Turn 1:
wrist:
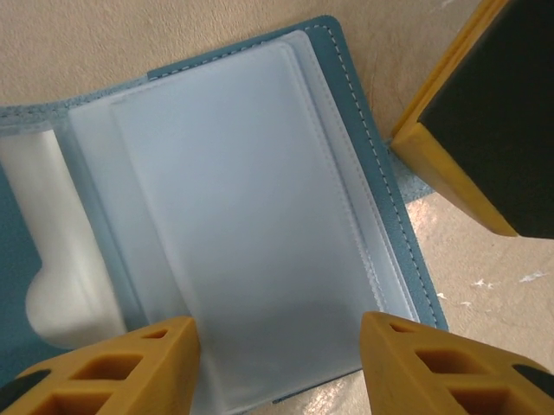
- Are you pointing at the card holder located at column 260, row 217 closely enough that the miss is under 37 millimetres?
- yes
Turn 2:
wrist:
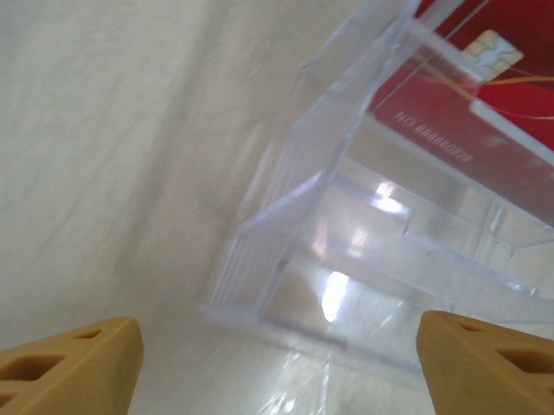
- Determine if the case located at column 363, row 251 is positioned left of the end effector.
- no
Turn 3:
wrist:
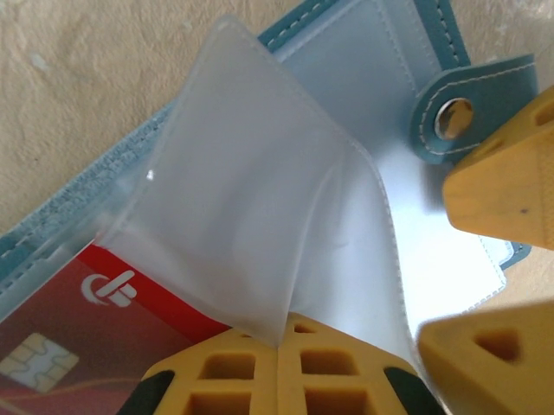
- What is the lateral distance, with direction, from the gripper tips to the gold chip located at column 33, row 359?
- Probably 46 millimetres to the left.
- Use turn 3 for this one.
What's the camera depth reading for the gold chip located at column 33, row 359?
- It's about 63 millimetres away.
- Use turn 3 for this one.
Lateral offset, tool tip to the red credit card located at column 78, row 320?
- Roughly 38 millimetres to the left for the red credit card located at column 78, row 320.
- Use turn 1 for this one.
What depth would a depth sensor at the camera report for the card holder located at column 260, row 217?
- 98 millimetres from the camera.
